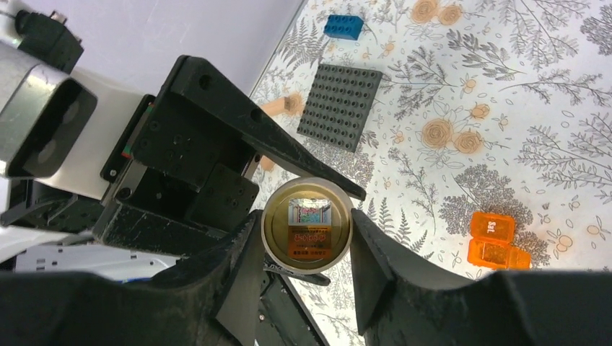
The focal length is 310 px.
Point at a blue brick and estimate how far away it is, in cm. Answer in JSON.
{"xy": [344, 27], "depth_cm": 50.5}
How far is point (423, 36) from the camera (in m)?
0.43
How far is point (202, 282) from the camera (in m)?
0.06
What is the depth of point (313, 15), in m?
0.58
